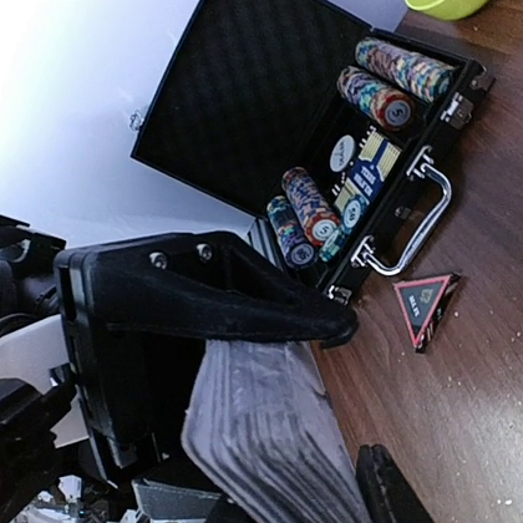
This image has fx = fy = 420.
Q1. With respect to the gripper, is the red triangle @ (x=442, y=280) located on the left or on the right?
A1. From what I can see, right.

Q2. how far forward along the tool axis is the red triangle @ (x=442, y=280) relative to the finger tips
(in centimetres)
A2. Something like 20.8 centimetres.

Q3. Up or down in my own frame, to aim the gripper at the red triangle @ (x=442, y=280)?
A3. It's down in the gripper's frame.

